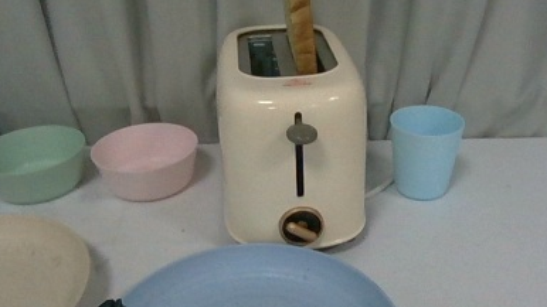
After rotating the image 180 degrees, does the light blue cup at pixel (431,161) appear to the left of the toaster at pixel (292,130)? yes
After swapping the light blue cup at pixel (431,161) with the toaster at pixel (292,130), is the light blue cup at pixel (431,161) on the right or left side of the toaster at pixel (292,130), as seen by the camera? left
